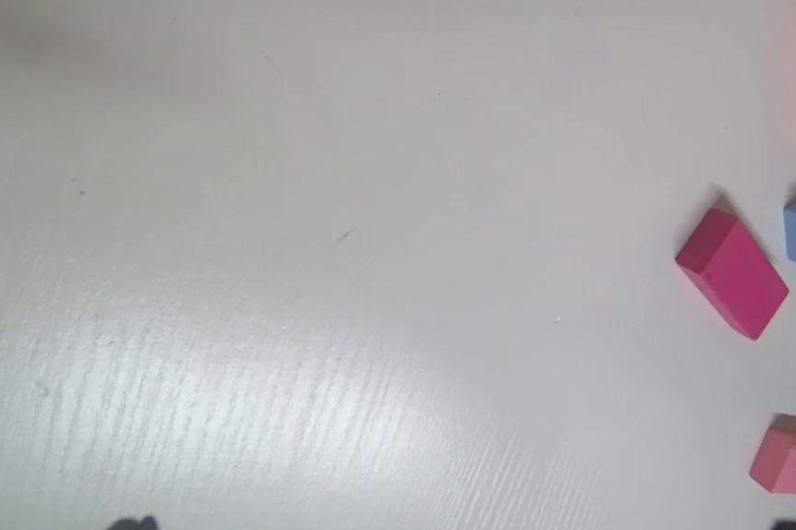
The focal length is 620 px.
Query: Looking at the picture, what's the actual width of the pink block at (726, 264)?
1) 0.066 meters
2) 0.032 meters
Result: 2) 0.032 meters
